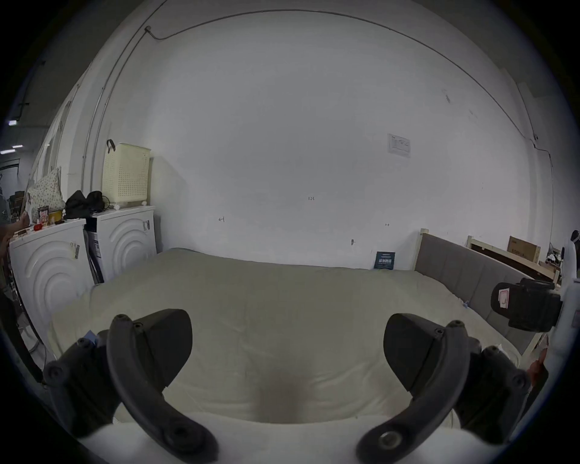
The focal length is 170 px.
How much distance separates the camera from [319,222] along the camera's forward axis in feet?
3.898

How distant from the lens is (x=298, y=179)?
1.134m

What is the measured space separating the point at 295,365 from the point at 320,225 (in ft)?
3.046

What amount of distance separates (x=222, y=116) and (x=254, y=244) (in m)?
1.022

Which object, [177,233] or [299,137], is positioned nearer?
[299,137]

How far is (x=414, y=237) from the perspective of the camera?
117.6 centimetres

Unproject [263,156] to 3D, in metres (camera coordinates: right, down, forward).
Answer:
(-0.184, -0.532, 1.110)

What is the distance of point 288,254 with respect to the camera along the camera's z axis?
1.238m

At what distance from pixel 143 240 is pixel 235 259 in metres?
0.755

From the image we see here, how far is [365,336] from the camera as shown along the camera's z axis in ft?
1.670

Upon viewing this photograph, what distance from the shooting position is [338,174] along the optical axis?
3.661ft

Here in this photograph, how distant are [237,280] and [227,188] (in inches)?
26.37

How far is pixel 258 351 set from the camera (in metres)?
0.432

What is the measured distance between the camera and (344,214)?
117.1cm

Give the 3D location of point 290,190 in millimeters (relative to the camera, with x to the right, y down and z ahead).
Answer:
(-2, -288, 1152)

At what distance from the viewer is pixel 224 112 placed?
1044 millimetres

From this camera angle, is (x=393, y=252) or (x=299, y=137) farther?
(x=393, y=252)

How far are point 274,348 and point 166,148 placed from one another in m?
1.621

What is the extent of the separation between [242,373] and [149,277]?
0.736m

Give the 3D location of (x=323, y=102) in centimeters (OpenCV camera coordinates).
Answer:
(24.1, -95.1, 100.7)
